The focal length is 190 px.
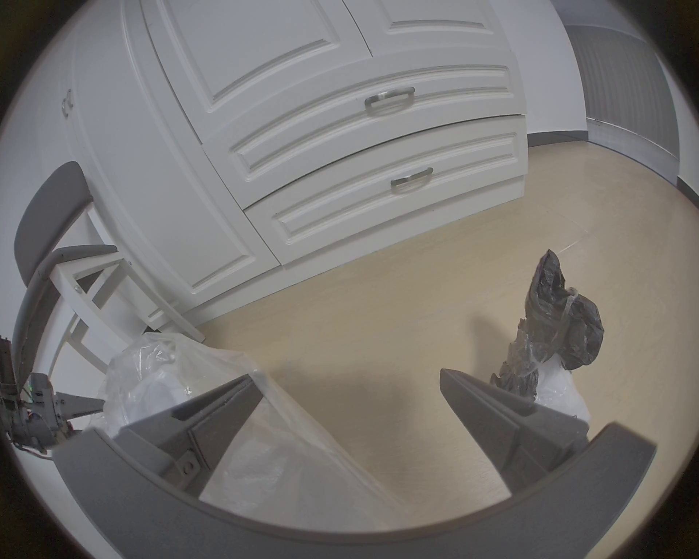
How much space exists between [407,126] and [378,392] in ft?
1.670

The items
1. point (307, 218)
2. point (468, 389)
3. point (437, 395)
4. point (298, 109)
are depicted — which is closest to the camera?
point (468, 389)

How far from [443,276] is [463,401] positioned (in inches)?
13.64

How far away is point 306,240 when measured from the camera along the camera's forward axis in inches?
18.67

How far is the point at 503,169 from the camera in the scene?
388mm

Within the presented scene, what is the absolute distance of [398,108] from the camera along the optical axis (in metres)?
0.300

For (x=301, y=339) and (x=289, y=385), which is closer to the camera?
(x=289, y=385)

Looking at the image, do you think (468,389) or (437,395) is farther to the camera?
(437,395)

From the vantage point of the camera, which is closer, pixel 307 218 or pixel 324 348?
pixel 324 348

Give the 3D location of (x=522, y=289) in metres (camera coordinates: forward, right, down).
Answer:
(0.273, 0.319, 0.017)

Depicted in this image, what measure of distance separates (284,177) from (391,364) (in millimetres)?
425

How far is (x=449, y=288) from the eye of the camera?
349mm

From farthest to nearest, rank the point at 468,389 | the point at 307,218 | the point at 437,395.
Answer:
the point at 307,218 > the point at 437,395 > the point at 468,389

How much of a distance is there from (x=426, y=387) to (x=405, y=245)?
36.6cm

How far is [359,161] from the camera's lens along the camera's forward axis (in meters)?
0.371

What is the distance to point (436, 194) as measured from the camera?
0.432m

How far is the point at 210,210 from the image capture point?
38.6 cm

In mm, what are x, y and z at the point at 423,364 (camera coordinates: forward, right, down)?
(268, 114, 131)

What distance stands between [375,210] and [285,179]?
0.222 metres

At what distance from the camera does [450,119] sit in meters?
0.313

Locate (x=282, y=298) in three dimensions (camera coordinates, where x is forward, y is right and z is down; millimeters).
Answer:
(546, -202, 56)

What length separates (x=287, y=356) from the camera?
381 mm

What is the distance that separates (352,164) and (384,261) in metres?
0.249
